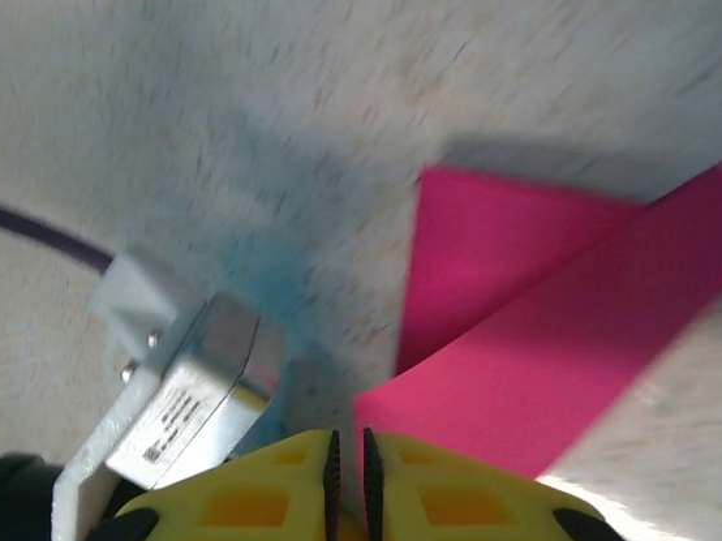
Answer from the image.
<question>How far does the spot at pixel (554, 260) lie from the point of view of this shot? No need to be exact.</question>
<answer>5 in</answer>
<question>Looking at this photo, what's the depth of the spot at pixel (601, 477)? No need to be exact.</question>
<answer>5 in</answer>
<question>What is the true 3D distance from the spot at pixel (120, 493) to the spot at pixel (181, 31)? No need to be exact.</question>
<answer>7 in</answer>
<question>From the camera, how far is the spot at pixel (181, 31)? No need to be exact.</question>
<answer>9 in</answer>
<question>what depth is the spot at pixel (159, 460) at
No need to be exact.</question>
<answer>5 in</answer>
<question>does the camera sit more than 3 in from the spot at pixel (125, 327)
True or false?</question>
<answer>True</answer>
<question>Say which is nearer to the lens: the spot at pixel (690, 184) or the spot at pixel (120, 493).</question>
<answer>The spot at pixel (690, 184)</answer>
